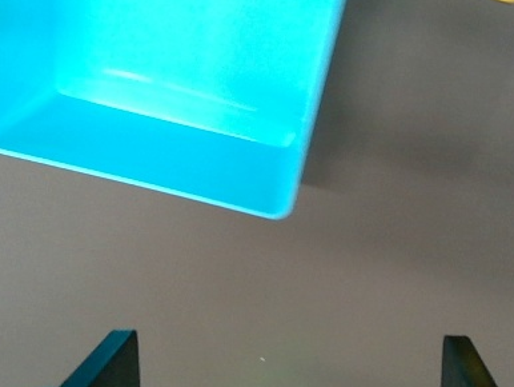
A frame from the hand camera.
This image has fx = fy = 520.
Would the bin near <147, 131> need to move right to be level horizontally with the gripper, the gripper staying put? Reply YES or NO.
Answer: YES
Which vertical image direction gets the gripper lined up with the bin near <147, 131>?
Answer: up
